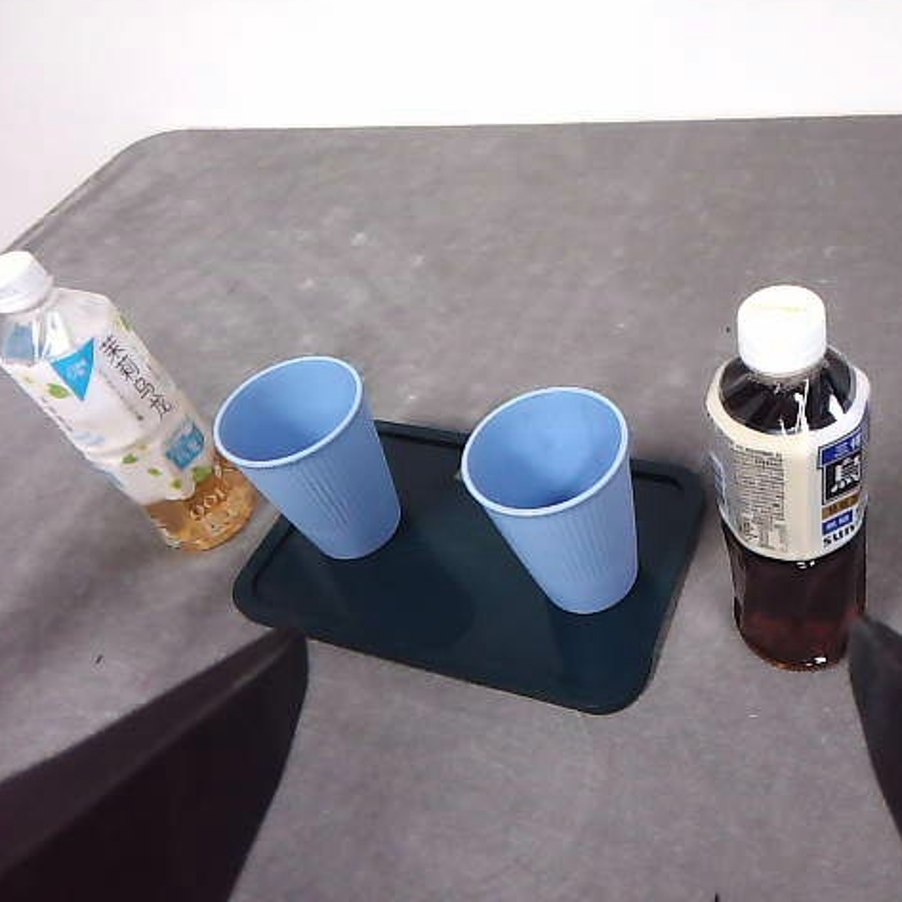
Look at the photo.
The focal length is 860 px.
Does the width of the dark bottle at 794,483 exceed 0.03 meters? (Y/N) Y.
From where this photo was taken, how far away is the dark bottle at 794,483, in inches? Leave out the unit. 12.7
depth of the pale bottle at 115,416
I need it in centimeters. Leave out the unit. 48.3
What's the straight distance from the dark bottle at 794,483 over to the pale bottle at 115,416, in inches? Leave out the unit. 14.8
